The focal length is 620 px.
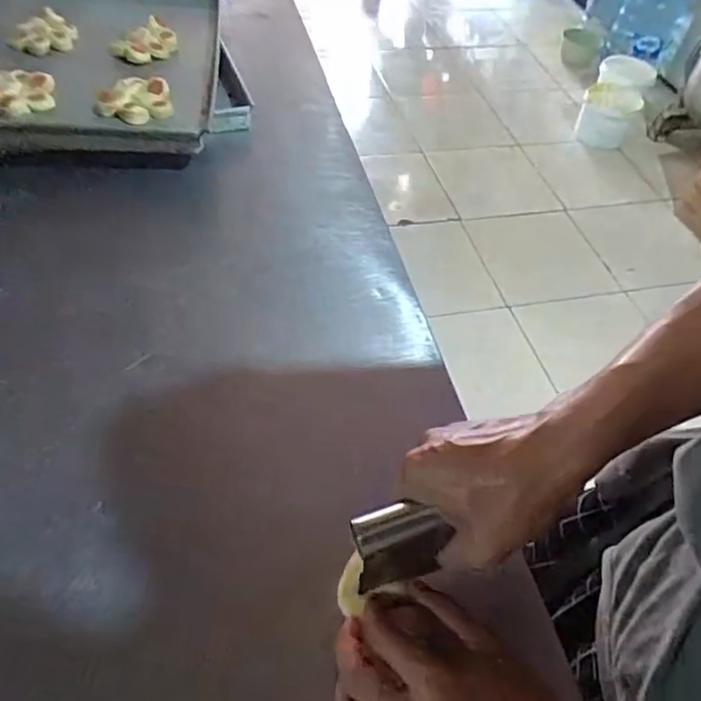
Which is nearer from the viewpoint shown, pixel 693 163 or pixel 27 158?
pixel 27 158

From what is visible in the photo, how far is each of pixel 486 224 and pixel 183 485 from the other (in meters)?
1.75

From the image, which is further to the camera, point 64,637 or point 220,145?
point 220,145

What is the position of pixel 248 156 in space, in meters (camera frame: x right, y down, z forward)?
(-0.119, -0.227, 0.720)

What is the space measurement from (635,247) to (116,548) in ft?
6.73

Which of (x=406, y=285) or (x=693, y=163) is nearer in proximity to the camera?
(x=406, y=285)

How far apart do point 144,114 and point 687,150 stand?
96.62 inches

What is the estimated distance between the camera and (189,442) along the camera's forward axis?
489mm

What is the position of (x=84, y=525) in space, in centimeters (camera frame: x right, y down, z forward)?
(-19.0, 12.5, 44.0)

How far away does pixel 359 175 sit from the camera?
29.03 inches

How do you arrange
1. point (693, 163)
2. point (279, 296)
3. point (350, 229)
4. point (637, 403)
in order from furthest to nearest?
point (693, 163), point (350, 229), point (279, 296), point (637, 403)

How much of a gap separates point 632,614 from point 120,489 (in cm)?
36.3

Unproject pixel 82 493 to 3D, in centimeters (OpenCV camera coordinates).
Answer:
(-19.6, 10.5, 45.2)

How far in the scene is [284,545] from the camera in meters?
0.47

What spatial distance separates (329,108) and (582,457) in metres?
0.64

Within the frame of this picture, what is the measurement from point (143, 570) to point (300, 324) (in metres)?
0.24

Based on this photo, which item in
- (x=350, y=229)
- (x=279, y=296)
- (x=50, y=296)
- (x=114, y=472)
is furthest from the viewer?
(x=350, y=229)

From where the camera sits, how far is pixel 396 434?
0.50m

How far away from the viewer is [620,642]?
39.6cm

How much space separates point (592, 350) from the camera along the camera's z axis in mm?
1864

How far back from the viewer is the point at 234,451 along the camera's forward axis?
489 mm

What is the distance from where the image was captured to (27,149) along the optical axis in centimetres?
62.8

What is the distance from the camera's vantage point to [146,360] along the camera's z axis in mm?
514
